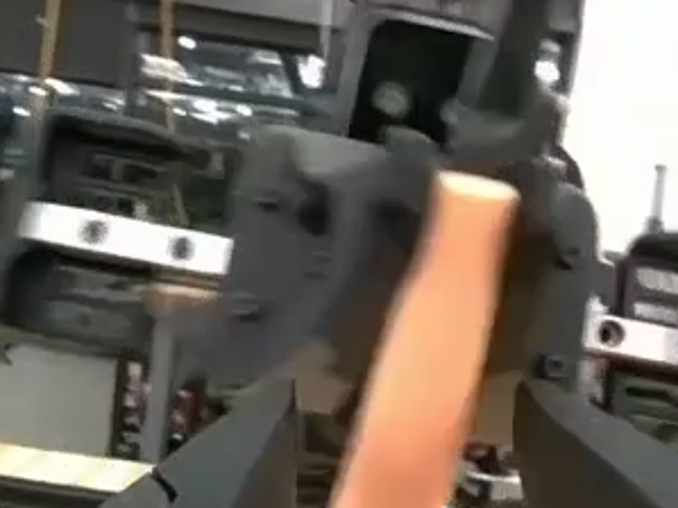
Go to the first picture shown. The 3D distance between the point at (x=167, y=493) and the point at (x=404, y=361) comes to 5 centimetres.
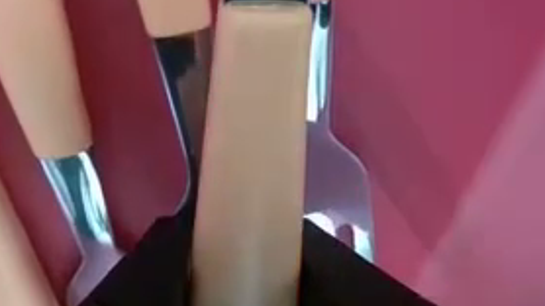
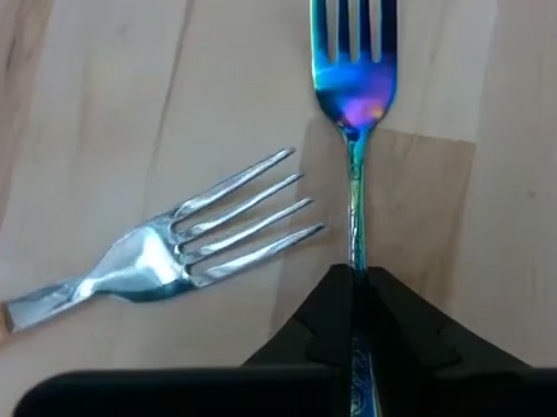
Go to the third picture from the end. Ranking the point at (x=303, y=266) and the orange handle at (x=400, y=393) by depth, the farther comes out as the point at (x=303, y=266).
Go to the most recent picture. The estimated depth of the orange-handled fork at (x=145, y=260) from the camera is 12 centimetres.
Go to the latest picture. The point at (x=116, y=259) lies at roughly 12 centimetres from the camera.
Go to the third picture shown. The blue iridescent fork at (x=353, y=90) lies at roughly 11 centimetres from the camera.
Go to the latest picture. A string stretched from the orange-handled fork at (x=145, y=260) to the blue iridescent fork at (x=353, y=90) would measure 7 centimetres.
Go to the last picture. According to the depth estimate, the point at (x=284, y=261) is 11 centimetres from the camera.
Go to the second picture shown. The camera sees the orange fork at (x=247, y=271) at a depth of 9 centimetres.
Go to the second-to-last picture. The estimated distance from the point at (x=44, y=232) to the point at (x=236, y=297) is 5 centimetres.
